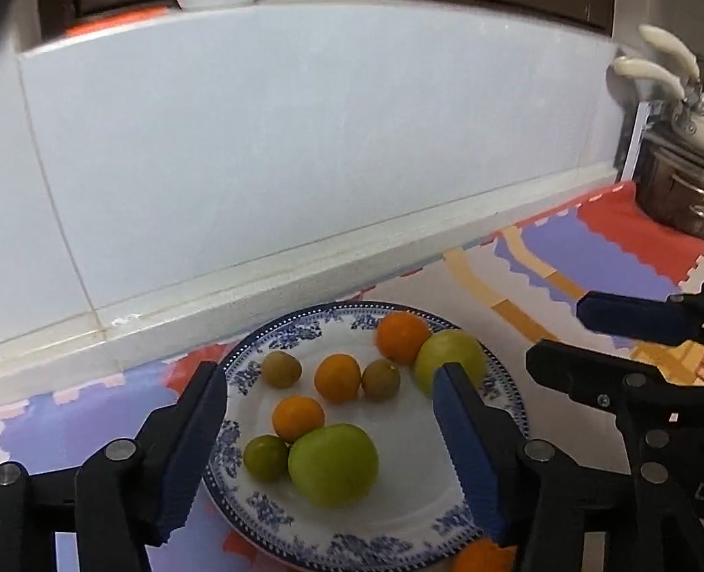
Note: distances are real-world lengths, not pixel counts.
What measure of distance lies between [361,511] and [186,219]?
220 mm

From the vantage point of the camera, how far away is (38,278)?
22.5cm

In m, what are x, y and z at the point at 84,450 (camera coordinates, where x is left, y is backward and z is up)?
(0.185, -0.232, -0.119)

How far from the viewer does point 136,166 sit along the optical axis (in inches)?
8.97

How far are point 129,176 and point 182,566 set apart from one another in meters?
0.239

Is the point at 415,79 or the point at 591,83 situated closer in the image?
the point at 415,79

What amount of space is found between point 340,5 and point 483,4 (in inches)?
8.99

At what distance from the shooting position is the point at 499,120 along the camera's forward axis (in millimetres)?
376

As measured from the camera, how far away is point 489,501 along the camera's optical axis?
73mm

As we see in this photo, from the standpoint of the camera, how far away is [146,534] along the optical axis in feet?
0.202

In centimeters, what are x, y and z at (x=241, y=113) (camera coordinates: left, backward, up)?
(7.1, -24.7, 11.2)

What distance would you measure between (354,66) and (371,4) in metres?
0.051

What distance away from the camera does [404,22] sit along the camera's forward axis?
265 millimetres

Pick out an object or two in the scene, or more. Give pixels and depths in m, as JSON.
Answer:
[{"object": "blue-and-white plate", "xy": [267, 535], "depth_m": 0.196}]

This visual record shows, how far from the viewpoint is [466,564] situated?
0.171 metres

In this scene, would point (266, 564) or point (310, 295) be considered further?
point (310, 295)

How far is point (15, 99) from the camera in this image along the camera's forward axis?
0.527 ft

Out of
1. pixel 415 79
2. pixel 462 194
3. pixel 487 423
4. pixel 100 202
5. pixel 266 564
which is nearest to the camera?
pixel 487 423
